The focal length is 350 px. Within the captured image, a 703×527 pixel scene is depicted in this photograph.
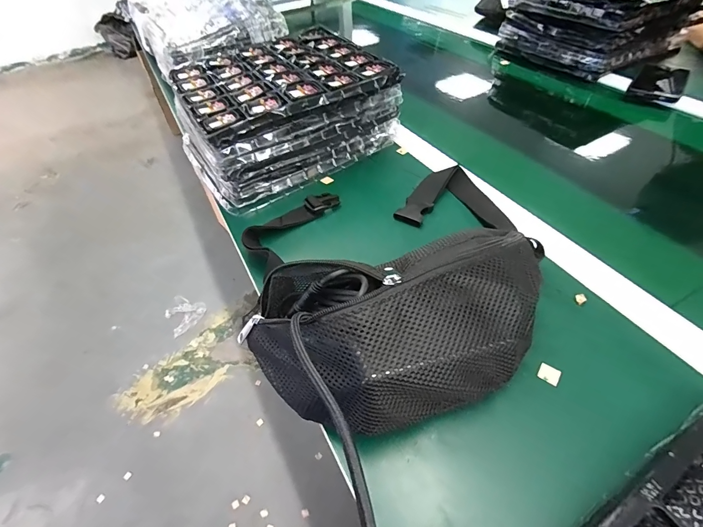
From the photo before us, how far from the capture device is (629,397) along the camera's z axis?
29.3 centimetres

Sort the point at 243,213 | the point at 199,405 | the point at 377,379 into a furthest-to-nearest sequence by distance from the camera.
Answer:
the point at 199,405, the point at 243,213, the point at 377,379

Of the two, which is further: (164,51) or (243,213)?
(164,51)

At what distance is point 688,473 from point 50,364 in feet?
4.979

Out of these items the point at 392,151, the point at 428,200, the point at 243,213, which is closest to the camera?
the point at 428,200

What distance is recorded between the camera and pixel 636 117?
25.72 inches

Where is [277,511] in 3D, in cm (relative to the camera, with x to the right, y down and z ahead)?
(-17.7, 59.3, 84.1)

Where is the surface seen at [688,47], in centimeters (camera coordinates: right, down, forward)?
(71.6, -46.0, 74.8)

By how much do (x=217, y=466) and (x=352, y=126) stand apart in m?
0.906

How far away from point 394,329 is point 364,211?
0.262 metres

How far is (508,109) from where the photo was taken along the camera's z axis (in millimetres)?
848

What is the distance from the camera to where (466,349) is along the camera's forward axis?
255 millimetres

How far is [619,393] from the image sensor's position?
0.971 feet

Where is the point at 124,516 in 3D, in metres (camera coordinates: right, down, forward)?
(-0.547, 0.611, 0.848)

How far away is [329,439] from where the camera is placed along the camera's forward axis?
0.294 meters

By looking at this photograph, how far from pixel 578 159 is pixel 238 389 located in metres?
1.235

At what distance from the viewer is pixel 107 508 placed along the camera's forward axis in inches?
33.85

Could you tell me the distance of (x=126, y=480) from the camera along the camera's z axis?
2.938ft

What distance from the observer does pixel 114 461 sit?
0.925 m

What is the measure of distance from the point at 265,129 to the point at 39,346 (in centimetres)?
124.2

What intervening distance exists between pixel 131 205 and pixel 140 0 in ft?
3.652

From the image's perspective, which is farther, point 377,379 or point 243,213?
point 243,213
